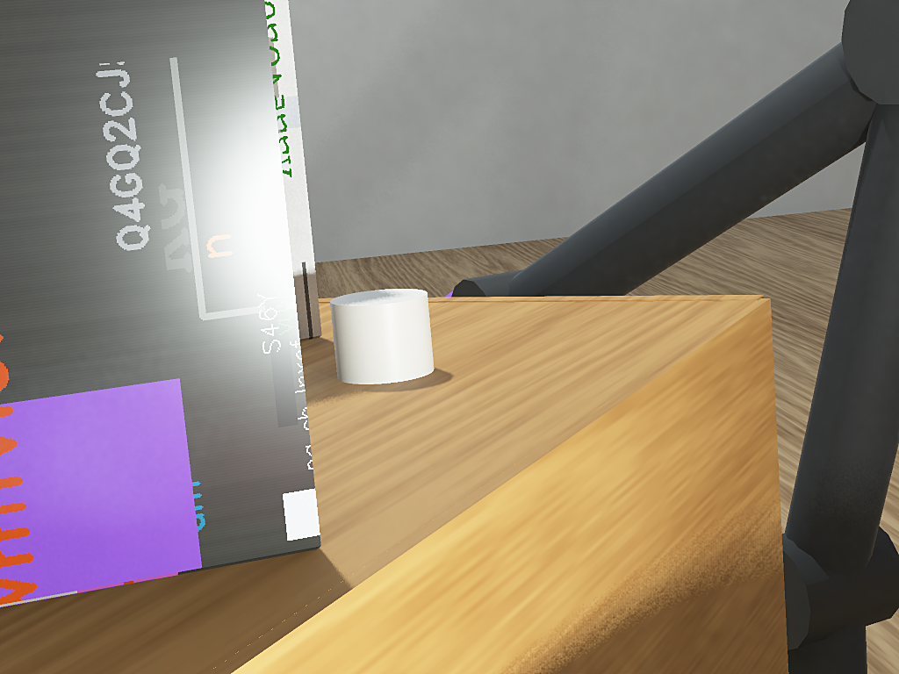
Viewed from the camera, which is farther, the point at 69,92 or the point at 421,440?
the point at 421,440

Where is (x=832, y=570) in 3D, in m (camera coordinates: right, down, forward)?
(0.194, 0.118, 0.794)

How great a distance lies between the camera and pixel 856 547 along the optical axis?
31.05 inches

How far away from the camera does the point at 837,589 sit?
79.3cm

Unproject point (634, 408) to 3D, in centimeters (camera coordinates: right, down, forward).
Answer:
(4.9, 1.9, 41.9)

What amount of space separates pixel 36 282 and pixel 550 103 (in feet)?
10.01

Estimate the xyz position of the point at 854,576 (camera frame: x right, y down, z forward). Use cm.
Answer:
(20.6, 12.2, 79.9)

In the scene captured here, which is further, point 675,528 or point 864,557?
point 864,557

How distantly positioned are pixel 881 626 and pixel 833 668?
0.28 meters

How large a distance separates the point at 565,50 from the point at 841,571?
8.452 feet

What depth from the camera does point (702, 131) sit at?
3.34 meters

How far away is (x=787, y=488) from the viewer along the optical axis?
141.1cm

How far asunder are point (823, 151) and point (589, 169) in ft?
8.52

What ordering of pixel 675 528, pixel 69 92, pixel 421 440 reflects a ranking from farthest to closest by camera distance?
pixel 675 528 > pixel 421 440 > pixel 69 92

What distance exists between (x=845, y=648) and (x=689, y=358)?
0.40 meters

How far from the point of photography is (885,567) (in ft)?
2.65

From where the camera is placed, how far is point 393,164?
3.26m

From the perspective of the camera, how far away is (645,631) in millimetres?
428

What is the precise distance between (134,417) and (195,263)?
31 mm

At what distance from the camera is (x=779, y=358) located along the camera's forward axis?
6.420ft

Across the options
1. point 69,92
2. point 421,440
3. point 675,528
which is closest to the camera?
point 69,92

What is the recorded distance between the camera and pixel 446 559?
12.51 inches
